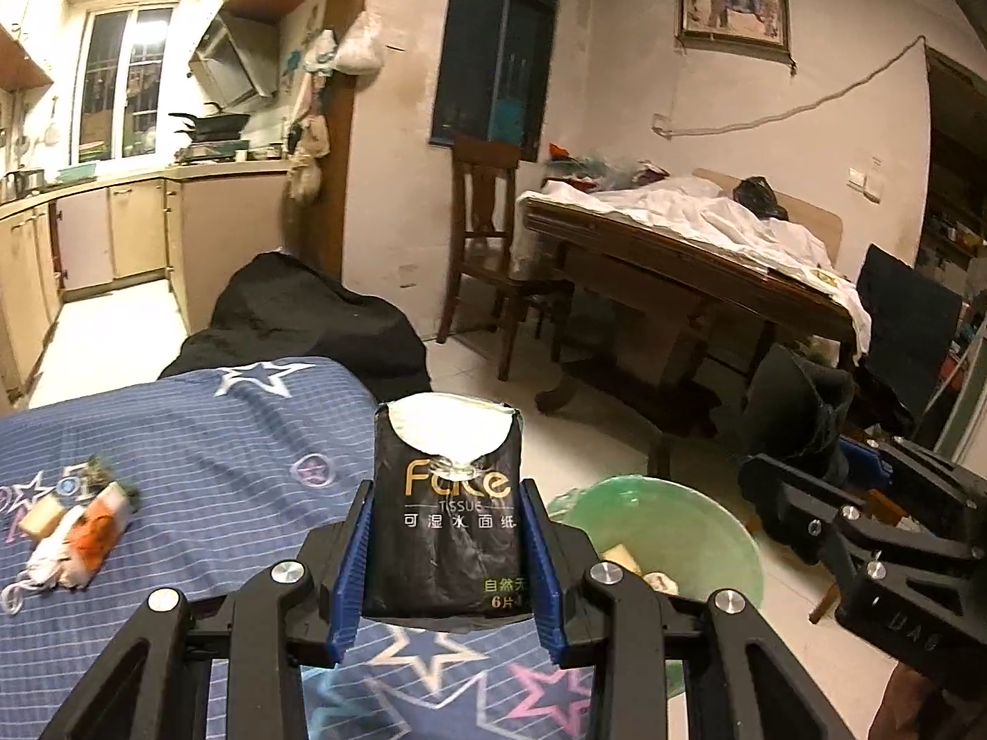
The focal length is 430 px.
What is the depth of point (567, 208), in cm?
91.1
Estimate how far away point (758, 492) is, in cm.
11.2
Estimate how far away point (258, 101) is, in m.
1.79
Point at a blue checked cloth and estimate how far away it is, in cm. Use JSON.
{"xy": [246, 458], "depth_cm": 37.9}
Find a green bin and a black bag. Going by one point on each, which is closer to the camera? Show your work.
Green bin: at (674, 531), depth ≈ 45.5 cm
Black bag: at (446, 543), depth ≈ 9.0 cm
Comparison: 9.0 < 45.5
Closer to the camera: black bag
